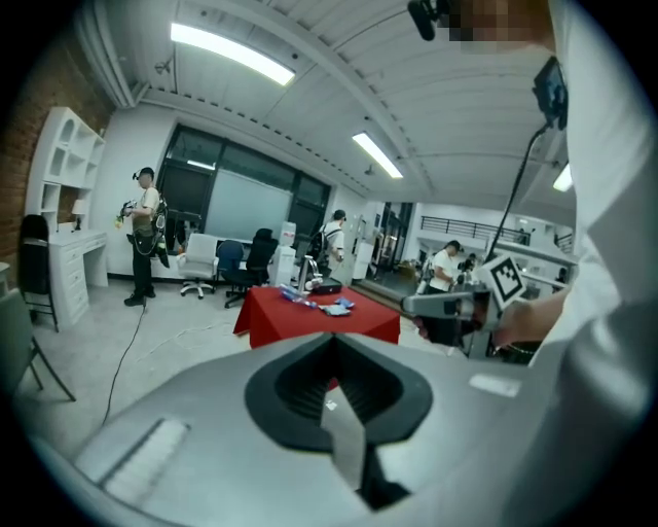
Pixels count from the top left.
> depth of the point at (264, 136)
around 2236 millimetres
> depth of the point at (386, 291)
around 3914 millimetres
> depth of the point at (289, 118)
around 1950 millimetres
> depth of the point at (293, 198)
around 3355 millimetres
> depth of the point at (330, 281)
around 1185 millimetres
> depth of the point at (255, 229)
around 2945 millimetres
